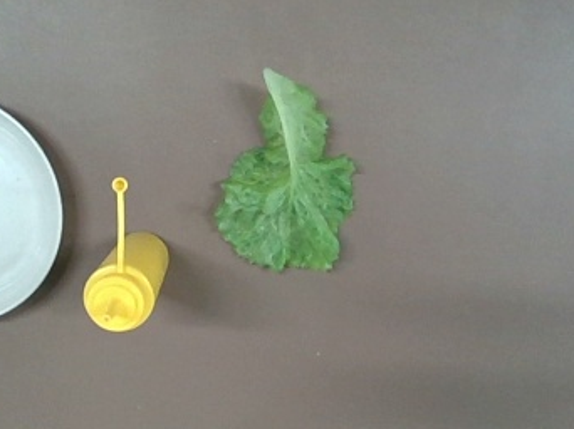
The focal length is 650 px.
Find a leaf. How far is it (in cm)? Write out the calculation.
Position in the image: (284, 208)
Opposite edges: (264, 265), (320, 112)
Size in pixels = sqrt((320 - 264)^2 + (265 - 112)^2) = 163 px
Physical size ≈ 13.8 cm
Depth = focal length * physical size / size in pixels = 650 * 13.8 / 163 = 55.0 cm
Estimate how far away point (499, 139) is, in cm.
55.8
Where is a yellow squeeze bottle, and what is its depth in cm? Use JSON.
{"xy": [123, 287], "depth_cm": 43.0}
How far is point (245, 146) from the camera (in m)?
0.560
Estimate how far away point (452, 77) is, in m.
0.547
